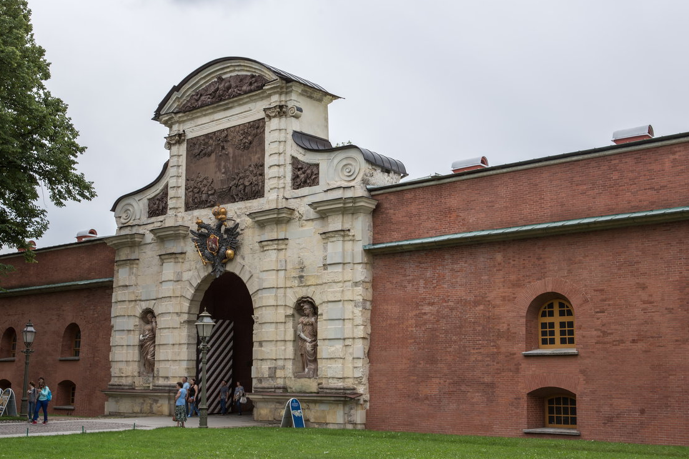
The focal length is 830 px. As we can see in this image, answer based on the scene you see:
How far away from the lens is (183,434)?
1916 centimetres

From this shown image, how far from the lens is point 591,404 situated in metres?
18.3

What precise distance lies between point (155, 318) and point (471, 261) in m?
11.7

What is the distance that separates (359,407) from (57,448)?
847 cm

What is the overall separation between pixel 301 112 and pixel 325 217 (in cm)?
373

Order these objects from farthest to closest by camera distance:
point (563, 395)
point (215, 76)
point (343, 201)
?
point (215, 76) → point (343, 201) → point (563, 395)

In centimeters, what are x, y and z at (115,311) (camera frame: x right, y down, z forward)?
(-786, 281, 2850)

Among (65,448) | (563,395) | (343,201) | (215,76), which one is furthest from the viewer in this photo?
(215,76)

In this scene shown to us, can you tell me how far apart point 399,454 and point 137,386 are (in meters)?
14.3

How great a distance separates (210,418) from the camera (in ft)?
85.7

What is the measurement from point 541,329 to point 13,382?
21.4 m

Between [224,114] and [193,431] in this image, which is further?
[224,114]

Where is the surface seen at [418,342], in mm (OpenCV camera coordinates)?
(1910, 2906, 21412)

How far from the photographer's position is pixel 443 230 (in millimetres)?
21598

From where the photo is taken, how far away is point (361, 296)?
22427 millimetres

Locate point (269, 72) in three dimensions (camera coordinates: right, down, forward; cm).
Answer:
(-230, -484, 2554)

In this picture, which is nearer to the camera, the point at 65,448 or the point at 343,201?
the point at 65,448

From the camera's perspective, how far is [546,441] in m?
17.9

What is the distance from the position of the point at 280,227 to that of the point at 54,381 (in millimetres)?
12136

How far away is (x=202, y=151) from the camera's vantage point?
89.4ft

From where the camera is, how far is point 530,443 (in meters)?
17.9

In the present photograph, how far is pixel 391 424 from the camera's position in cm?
2156

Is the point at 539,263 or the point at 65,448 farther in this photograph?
the point at 539,263
